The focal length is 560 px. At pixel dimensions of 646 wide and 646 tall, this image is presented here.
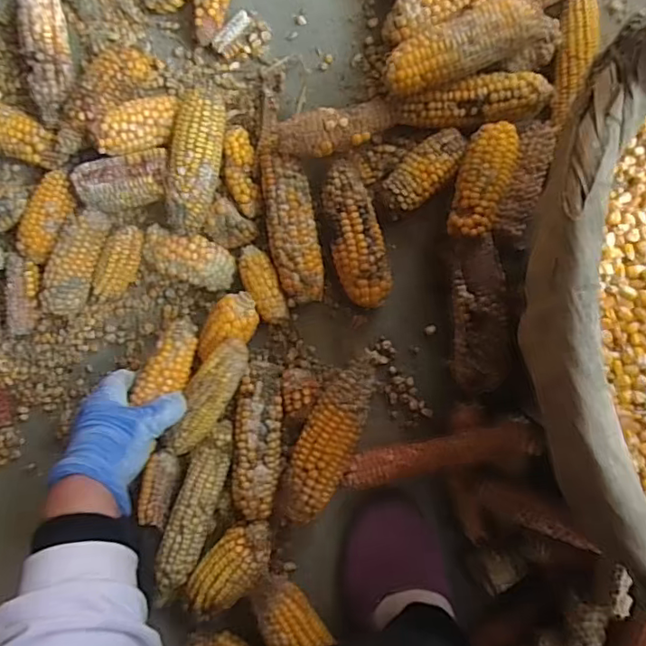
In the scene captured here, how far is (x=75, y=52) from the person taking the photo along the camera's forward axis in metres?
0.546

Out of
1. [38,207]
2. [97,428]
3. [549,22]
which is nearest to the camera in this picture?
[97,428]

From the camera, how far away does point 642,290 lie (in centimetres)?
43.9

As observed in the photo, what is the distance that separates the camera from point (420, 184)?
0.495 metres

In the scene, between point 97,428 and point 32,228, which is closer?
point 97,428

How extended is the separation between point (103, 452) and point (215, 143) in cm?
28.6

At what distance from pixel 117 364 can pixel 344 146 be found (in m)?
0.319

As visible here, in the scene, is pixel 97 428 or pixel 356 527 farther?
pixel 356 527

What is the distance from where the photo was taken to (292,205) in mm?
498

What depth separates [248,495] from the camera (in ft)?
1.706

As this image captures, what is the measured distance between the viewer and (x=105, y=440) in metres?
0.428

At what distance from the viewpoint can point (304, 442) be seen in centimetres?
50.9

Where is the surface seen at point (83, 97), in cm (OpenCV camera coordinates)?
(-22.3, -21.0, 50.5)

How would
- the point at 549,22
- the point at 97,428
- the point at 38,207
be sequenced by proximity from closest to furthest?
the point at 97,428
the point at 549,22
the point at 38,207

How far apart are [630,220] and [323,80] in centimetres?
30.0

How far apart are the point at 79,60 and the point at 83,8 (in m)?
0.052

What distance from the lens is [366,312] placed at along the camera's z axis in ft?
1.786

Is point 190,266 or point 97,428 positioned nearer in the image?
point 97,428

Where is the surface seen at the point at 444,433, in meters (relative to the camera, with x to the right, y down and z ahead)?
(0.116, 0.104, 0.536)

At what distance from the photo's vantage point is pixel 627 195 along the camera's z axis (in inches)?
17.04

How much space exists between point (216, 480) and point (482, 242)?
1.079 ft

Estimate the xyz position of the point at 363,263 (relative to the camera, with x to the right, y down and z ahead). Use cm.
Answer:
(3.6, -5.4, 49.5)

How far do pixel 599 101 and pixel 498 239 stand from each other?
0.704ft
